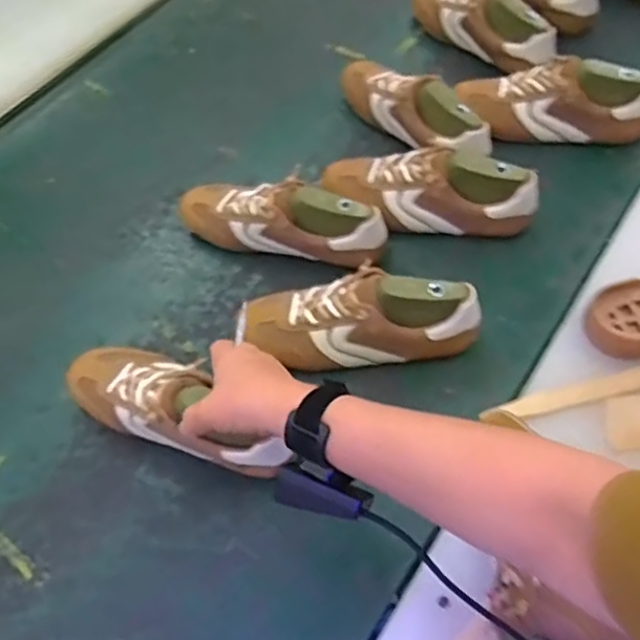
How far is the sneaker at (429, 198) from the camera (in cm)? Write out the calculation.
Opposite edges: (320, 182), (538, 197)
True size parallel to the image plane: about 27.4 cm
Size in the image = sqrt((538 - 320)^2 + (197 - 182)^2) = 219 px
Focal length: about 630 px
Distance = focal length * true size / size in the image = 630 * 27.4 / 219 = 78.8 cm
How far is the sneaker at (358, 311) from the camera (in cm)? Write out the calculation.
Opposite edges: (236, 328), (479, 305)
True size parallel to the image plane: about 26.8 cm
Size in the image = sqrt((479 - 236)^2 + (328 - 305)^2) = 244 px
Distance = focal length * true size / size in the image = 630 * 26.8 / 244 = 69.2 cm
